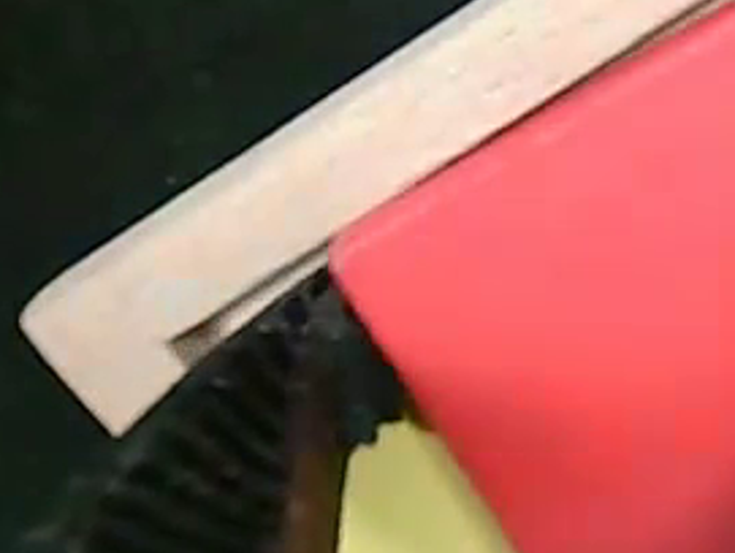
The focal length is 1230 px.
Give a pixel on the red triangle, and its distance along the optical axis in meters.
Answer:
[682, 256], 0.116 meters

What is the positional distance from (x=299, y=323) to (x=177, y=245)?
0.049 feet

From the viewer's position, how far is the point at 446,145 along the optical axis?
0.117m

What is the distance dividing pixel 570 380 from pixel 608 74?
3.0 cm

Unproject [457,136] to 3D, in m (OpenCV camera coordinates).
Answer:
(0.008, -0.013, 0.116)

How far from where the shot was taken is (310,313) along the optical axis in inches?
4.67

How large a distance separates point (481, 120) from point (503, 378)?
2.5 centimetres

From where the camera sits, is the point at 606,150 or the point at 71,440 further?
the point at 71,440

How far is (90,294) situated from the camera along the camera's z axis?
126 mm

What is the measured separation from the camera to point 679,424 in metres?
0.122

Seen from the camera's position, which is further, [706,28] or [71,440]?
[71,440]

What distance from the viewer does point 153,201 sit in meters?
0.126

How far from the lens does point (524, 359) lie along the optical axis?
11.9 centimetres

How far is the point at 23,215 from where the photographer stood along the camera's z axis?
0.419 feet

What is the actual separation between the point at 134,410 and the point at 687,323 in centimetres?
5.6

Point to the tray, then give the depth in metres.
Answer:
(494, 109), 0.115 metres

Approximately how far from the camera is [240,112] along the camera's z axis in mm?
121

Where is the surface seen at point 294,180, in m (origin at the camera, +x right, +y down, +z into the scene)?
(-0.007, -0.009, 0.119)
